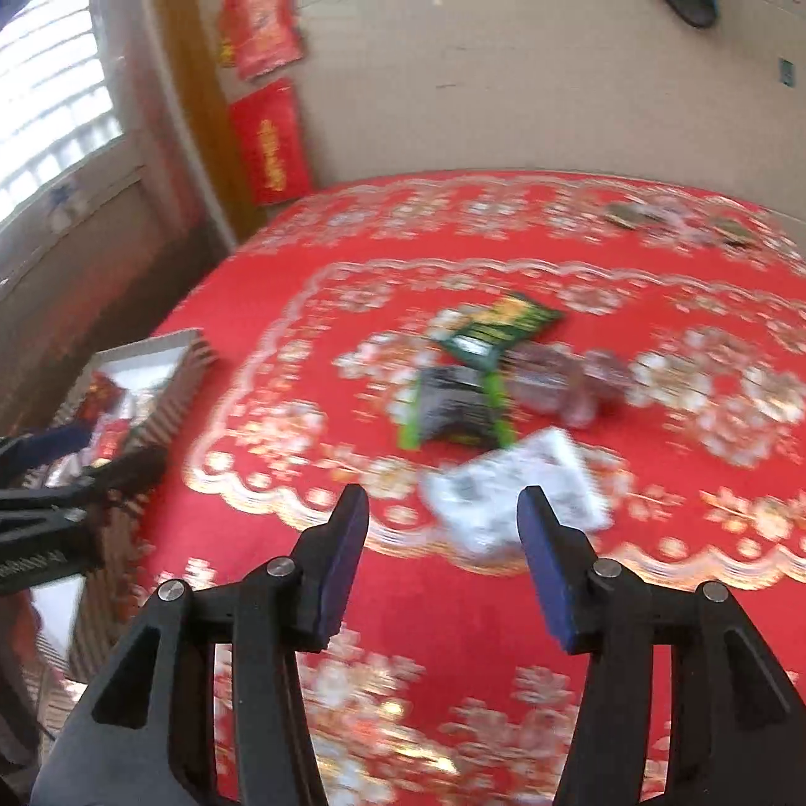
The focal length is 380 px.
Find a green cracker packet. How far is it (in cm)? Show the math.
Location: (457, 404)
Edges: (409, 407), (505, 407)
Size in the image = 505 - 409 = 96 px
Physical size ≈ 5.7 cm
Distance from the camera = focal length * physical size / size in the image = 380 * 5.7 / 96 = 22.6 cm
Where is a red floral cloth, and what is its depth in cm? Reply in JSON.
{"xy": [754, 465], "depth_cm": 17.9}
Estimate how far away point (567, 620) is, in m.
0.066
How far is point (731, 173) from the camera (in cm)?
39.9
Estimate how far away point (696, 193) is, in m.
0.430
